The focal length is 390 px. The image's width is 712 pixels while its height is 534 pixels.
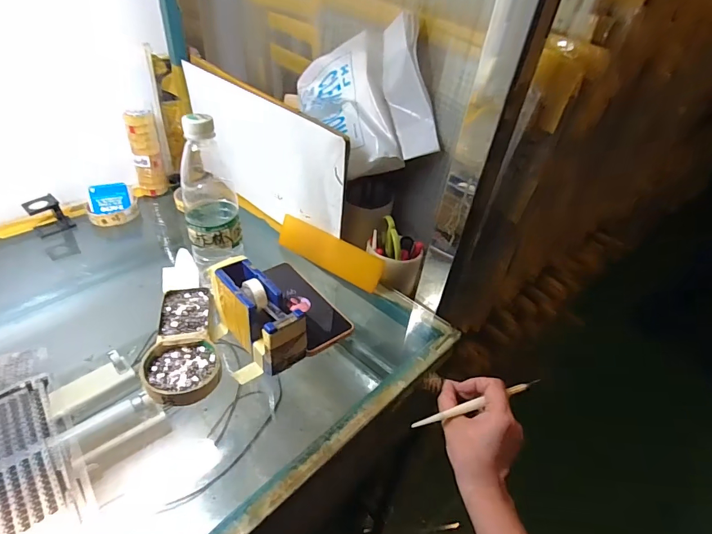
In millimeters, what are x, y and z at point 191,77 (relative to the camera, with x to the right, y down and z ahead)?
(-303, -343, 717)

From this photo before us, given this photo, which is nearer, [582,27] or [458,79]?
[582,27]

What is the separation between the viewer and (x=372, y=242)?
1.917ft

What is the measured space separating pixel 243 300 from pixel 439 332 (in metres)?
0.262

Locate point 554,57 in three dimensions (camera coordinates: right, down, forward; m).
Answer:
(0.188, -0.199, 0.407)

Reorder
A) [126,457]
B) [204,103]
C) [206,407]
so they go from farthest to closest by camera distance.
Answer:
[204,103] > [206,407] > [126,457]

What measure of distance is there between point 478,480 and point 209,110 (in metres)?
0.731

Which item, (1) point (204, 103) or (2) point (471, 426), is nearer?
(2) point (471, 426)

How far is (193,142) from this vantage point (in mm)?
424

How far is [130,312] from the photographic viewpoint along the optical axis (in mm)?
858

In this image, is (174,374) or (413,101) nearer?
(174,374)

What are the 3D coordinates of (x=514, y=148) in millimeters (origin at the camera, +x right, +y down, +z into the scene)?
(169, -126, 449)

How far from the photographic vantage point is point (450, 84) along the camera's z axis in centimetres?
50.6

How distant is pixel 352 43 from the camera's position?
54.8cm

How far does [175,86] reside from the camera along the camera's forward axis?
73.6cm

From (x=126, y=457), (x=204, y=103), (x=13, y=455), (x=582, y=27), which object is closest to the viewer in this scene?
(x=13, y=455)

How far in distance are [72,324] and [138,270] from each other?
17.0 centimetres

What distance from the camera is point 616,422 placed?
1.108 m

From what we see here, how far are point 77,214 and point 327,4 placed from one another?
55.3 cm

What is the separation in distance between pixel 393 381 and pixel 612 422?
3.222ft

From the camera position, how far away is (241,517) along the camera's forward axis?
0.317 metres

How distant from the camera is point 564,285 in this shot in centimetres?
115.6

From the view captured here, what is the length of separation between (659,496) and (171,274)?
124.5 cm
